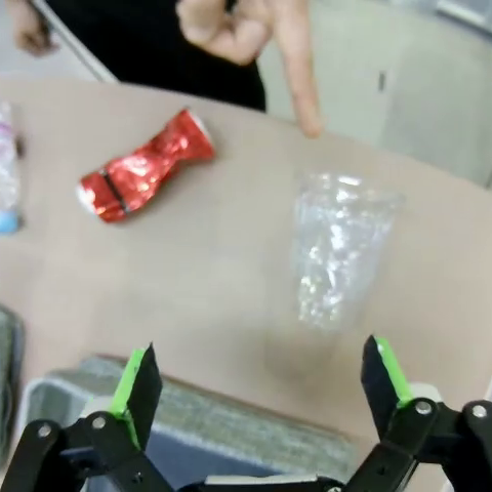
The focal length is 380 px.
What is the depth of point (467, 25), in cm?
120.8
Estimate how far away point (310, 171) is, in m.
0.331
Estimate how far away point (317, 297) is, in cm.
31.0
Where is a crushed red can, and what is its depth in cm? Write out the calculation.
Location: (144, 169)
Edges: (87, 209), (206, 128)
Size in pixels = sqrt((206 - 87)^2 + (209 - 128)^2) = 144 px
Physical size ≈ 12.4 cm
Depth = focal length * physical size / size in pixels = 380 * 12.4 / 144 = 32.7 cm
